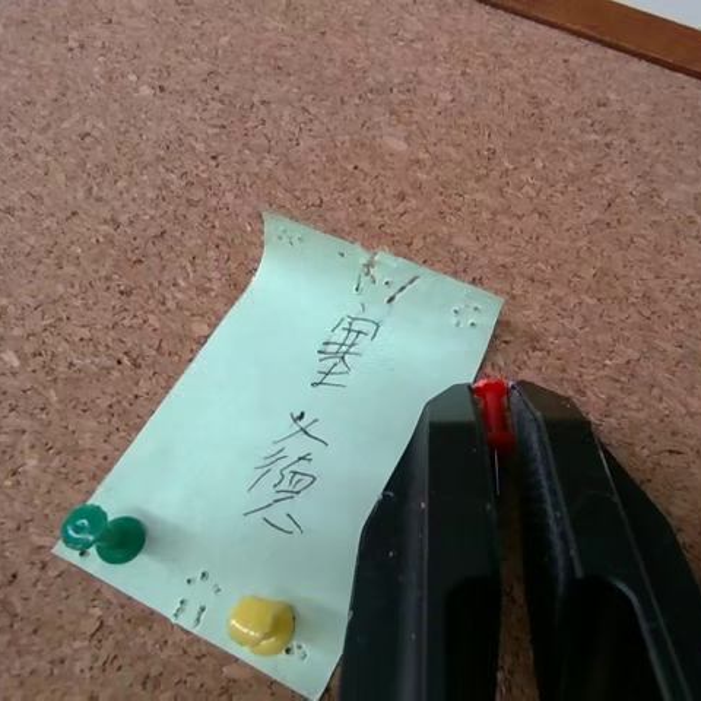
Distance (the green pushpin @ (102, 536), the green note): 3.1 cm
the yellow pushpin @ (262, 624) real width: 1.0 cm
